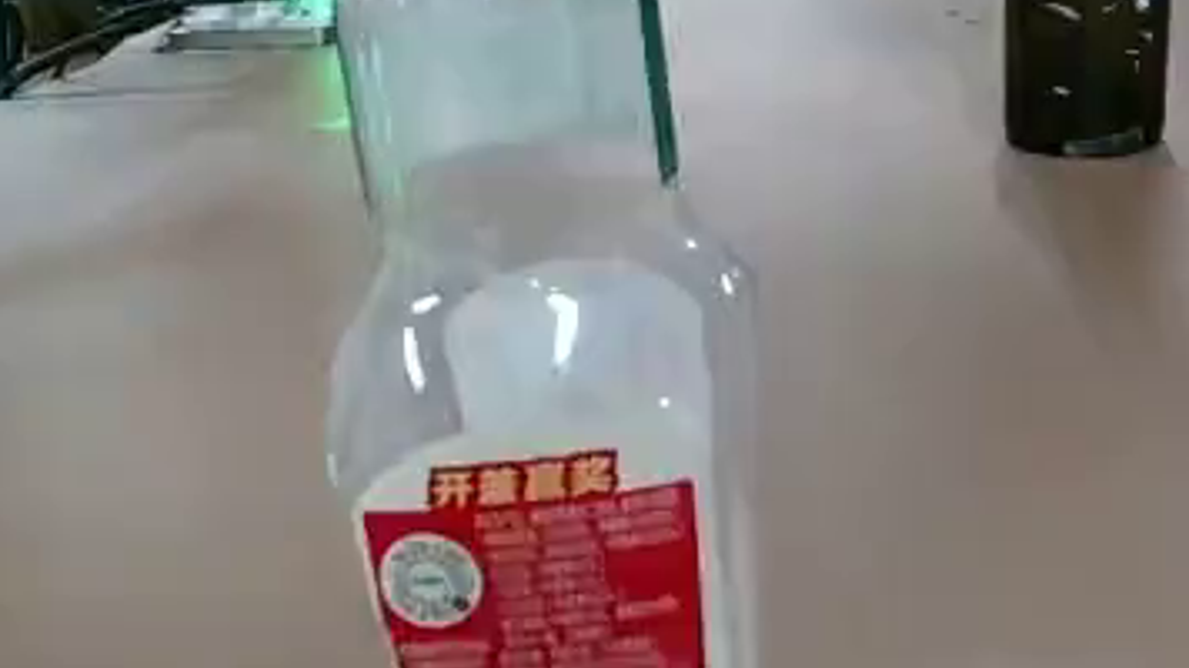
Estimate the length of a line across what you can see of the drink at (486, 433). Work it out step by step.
Actual size ≈ 5.5 cm
Edges: (330, 447), (749, 410)
Apparent size = √((749 − 330)² + (447 − 410)²) = 421 px
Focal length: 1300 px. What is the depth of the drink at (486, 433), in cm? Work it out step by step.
Distance = focal length × actual size / apparent size = 1300 × 5.5 / 421 = 17.0 cm
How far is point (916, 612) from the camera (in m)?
0.322
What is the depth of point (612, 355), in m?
0.159
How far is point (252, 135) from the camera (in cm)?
84.0
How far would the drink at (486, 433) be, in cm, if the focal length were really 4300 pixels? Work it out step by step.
Distance = focal length × actual size / apparent size = 4300 × 5.5 / 421 = 56.2 cm
